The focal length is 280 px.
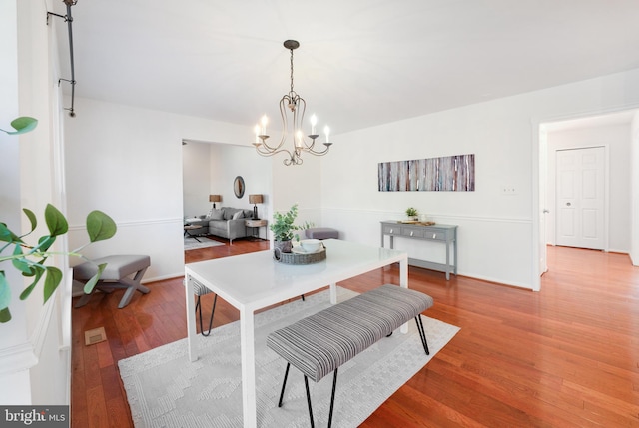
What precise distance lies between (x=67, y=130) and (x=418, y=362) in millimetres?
4436

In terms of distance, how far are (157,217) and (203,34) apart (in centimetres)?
274

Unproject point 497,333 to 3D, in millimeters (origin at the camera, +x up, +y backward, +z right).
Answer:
(-1021, -2428, 1526)

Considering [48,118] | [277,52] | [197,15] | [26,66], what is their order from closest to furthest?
[26,66]
[48,118]
[197,15]
[277,52]

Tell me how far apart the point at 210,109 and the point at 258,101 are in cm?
79

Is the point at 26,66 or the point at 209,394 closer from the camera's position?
the point at 26,66

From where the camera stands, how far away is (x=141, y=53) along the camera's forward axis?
7.64 feet

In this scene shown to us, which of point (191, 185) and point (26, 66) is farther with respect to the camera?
point (191, 185)

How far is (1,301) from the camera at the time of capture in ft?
1.36

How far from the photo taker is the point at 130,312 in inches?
116

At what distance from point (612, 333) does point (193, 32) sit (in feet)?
13.5

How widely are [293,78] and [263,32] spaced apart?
825 mm

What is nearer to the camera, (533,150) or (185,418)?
(185,418)

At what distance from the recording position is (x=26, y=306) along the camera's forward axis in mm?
718

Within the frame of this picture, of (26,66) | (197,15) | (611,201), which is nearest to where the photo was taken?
(26,66)

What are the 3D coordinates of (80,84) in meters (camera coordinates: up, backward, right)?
(1.36, -2.98, -2.51)

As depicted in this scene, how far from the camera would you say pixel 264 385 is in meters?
1.84

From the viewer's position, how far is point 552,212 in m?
5.98

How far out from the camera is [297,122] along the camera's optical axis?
440cm

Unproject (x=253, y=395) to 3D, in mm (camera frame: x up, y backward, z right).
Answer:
(-890, -1394, -326)

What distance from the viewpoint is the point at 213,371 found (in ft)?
6.48

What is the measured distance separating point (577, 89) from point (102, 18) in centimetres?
439

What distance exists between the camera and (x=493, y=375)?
6.23 ft
